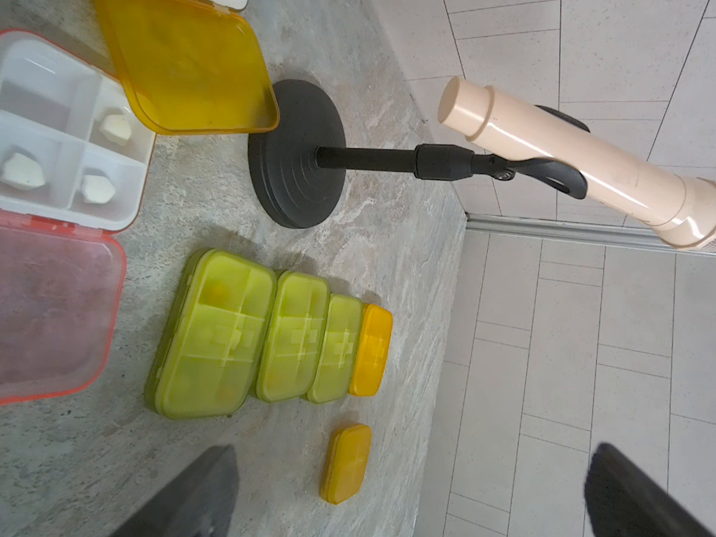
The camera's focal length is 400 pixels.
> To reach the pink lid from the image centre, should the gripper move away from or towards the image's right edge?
away from
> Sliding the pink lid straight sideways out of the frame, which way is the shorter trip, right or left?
left
